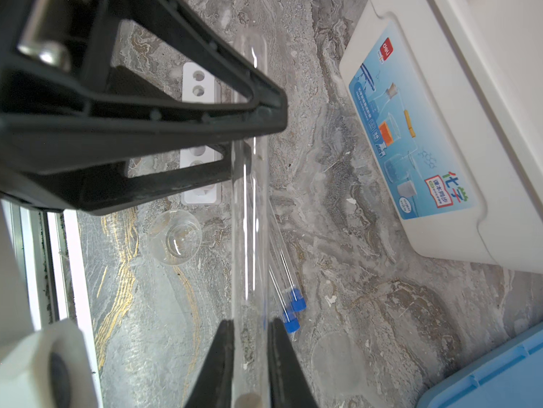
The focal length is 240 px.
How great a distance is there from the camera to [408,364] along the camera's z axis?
0.991ft

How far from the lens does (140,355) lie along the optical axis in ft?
0.82

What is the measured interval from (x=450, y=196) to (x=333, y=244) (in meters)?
0.13

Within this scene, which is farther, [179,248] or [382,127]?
[382,127]

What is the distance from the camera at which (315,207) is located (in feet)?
1.04

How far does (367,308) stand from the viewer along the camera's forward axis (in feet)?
1.00

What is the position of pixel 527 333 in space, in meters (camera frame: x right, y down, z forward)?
(0.307, 0.145, 0.330)

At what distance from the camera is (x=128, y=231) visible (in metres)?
0.27

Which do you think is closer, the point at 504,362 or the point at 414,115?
the point at 414,115

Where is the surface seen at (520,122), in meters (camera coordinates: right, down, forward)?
(0.157, -0.049, 0.168)

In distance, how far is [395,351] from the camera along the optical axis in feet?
0.99

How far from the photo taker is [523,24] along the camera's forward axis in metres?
0.32

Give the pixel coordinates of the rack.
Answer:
(199,81)

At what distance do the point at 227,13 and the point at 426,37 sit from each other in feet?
0.90

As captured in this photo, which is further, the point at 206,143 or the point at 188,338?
the point at 188,338

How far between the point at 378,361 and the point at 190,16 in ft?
1.14

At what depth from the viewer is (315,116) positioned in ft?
1.12

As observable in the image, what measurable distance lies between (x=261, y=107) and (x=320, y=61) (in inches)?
12.80
